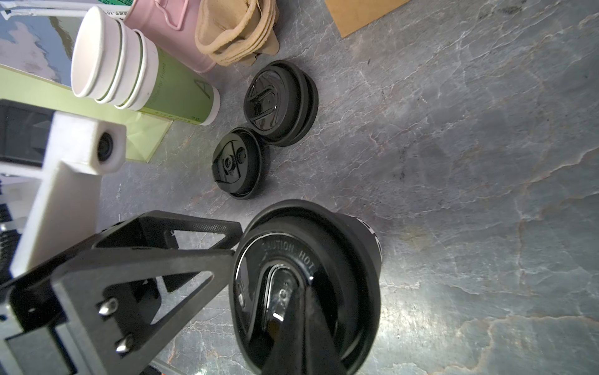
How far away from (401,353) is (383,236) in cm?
9.3

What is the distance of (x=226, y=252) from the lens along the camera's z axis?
13.2 cm

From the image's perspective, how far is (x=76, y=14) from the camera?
0.258 metres

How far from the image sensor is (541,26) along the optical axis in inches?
6.10

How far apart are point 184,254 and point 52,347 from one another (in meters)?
0.064

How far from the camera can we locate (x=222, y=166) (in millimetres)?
276

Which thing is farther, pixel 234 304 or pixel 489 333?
pixel 489 333

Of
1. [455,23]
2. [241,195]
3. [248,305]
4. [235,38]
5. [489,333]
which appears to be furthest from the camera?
[241,195]

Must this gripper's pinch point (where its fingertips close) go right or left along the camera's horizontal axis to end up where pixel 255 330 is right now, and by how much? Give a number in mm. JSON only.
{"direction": "left", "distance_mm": 24}

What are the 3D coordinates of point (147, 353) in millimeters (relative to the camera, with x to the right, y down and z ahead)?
(-84, 86, 113)

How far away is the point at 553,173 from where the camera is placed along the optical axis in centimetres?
14.6

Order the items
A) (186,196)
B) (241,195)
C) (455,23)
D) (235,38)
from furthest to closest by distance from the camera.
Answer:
(186,196) → (241,195) → (235,38) → (455,23)

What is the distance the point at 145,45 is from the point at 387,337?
0.369m

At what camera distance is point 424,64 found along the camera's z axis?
19.1 centimetres

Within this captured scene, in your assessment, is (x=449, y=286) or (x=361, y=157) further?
(x=361, y=157)

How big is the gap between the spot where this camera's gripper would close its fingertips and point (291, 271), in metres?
0.013

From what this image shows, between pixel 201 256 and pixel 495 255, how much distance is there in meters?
0.207

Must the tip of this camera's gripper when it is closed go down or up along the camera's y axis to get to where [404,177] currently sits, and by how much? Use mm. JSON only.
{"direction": "up", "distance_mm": 54}

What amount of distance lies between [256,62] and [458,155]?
268 millimetres

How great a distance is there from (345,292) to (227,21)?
1.084 ft

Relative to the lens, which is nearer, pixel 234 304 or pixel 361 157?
pixel 234 304

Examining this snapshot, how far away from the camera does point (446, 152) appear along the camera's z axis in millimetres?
178

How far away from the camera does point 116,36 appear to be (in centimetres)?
21.0

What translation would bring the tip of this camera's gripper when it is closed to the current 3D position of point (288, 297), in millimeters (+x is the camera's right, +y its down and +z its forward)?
(-6, 3, 9)

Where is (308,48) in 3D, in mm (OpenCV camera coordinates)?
(6, -150, 255)

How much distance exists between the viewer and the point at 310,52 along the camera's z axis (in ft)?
0.833

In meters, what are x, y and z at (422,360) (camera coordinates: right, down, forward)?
(0.098, 0.139, 0.174)
